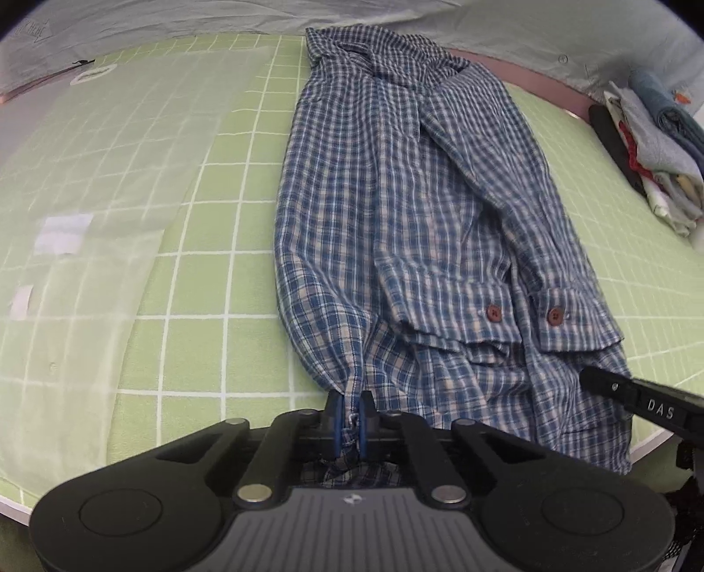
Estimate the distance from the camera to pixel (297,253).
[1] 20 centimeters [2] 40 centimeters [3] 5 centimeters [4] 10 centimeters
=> 1
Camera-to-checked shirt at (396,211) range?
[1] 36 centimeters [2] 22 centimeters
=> 2
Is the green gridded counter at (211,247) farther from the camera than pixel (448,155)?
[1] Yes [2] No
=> 2
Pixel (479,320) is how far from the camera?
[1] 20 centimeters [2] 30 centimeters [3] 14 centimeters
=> 1
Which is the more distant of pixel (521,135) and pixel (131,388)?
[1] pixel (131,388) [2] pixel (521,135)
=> 2
